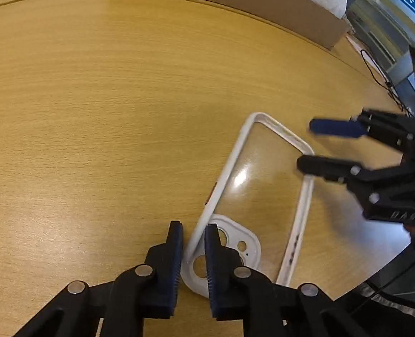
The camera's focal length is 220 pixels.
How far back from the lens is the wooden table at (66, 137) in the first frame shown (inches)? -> approx. 5.6in
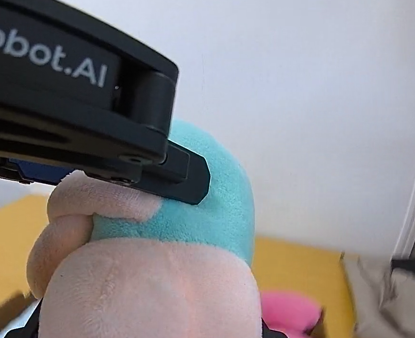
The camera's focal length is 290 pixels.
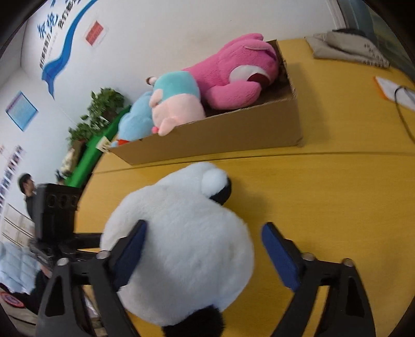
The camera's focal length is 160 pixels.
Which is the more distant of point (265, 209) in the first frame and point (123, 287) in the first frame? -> point (265, 209) in the first frame
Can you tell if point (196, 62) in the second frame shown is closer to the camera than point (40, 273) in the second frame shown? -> no
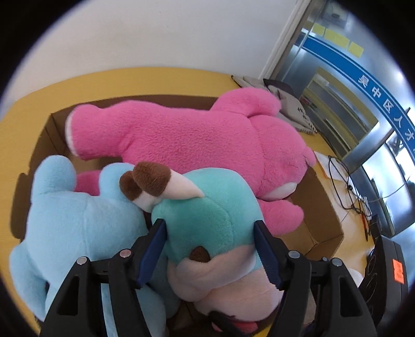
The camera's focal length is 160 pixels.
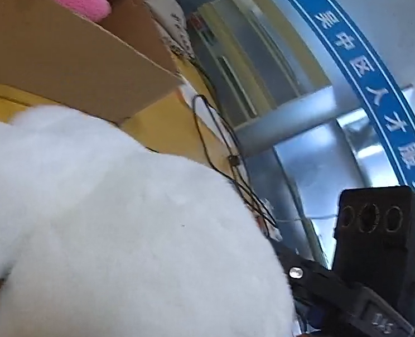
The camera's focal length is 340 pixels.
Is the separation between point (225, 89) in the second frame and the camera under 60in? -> yes
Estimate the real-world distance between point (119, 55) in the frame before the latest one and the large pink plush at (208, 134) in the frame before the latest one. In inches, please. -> approx. 23.1in
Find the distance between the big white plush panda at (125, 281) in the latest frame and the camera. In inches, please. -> approx. 4.0in
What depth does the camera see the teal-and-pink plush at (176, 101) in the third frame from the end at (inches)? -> approx. 9.7in
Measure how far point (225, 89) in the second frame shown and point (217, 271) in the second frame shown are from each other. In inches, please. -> approx. 28.9in
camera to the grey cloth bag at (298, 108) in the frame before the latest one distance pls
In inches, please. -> approx. 22.5in
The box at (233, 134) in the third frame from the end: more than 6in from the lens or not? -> yes
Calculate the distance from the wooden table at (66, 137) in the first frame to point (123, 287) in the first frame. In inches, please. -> approx. 5.0in
